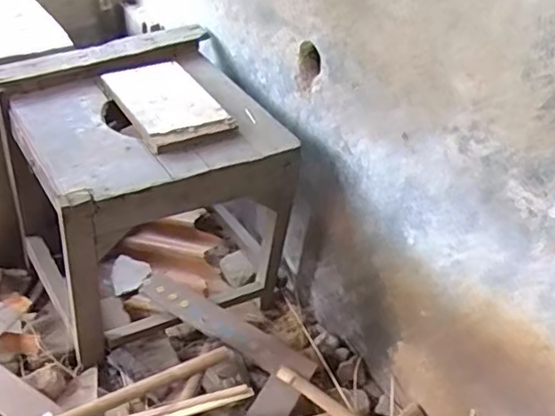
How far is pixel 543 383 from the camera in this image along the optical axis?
883 mm

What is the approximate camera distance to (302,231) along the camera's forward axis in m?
1.25

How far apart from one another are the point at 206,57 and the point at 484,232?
0.70 m

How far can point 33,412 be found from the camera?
3.414ft

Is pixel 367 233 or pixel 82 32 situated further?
pixel 82 32

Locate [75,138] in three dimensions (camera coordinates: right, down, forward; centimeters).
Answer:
(-34.6, -11.9, 102.4)

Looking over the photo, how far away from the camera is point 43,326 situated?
3.838ft

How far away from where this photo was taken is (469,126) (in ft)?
2.77

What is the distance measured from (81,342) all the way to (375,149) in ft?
2.13

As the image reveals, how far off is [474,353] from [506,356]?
0.06m

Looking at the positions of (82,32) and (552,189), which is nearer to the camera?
(552,189)

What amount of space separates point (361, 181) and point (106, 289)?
64.2 centimetres

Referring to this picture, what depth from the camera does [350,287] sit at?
1185 mm

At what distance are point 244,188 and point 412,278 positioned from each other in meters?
0.32

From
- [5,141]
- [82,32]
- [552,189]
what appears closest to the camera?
[552,189]

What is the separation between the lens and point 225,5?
50.37 inches

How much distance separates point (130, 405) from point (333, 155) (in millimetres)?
562

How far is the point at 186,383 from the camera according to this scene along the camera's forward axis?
3.560ft

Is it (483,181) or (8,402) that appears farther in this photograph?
(8,402)

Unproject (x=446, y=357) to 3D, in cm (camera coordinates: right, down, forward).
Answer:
(28.0, 24.9, 103.4)

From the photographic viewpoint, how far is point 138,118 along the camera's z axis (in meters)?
1.07

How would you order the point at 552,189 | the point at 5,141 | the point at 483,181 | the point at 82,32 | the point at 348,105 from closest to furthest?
the point at 552,189 → the point at 483,181 → the point at 348,105 → the point at 5,141 → the point at 82,32

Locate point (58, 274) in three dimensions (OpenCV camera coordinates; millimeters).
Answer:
(-472, 144, 1286)
